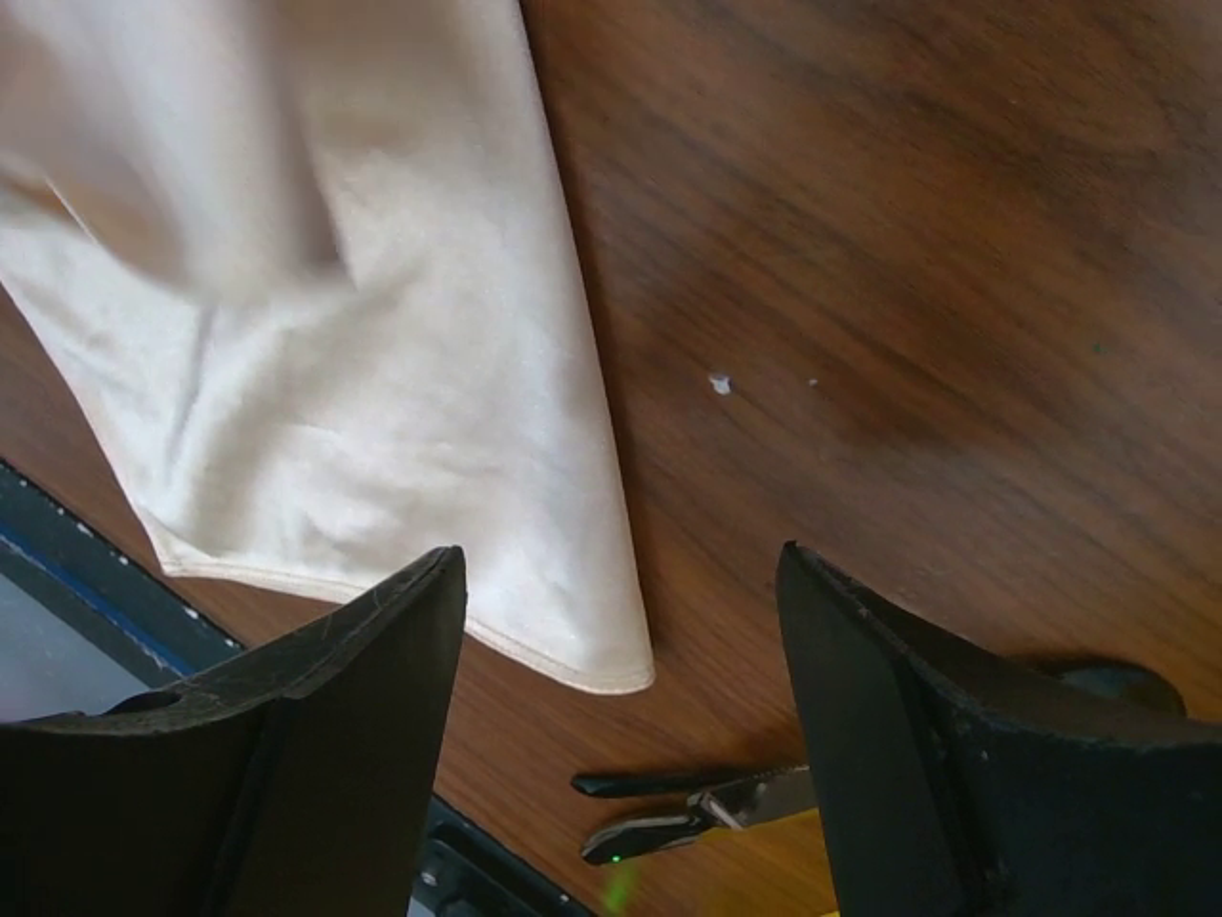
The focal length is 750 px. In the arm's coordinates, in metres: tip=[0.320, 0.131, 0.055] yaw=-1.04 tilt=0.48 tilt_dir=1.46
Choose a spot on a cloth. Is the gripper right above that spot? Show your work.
Cloth: pixel (312, 415)
Going straight down, the gripper lands at: (693, 446)
Gap right in the picture ≈ -0.127 m
Gap up in the picture ≈ -0.021 m (measured parallel to the ground, though from here the point appears above the landing spot)
Picture right, in the arm's axes = (cos(yaw), sin(yaw)) = (cos(-1.04), sin(-1.04)) = (0.506, -0.862)
Picture up, in the arm's axes = (-sin(yaw), cos(yaw)) = (0.862, 0.506)
Move = gap right * picture right + gap up * picture up = -0.127 * (0.506, -0.862) + (-0.021) * (0.862, 0.506) = (-0.082, 0.099) m
Target = tip + move = (0.320, 0.131) + (-0.082, 0.099) = (0.238, 0.230) m
Distance to move = sqrt((-0.082)^2 + 0.099^2) = 0.129 m
Lined up (within 0.02 m)? 0.129 >= 0.02, so no
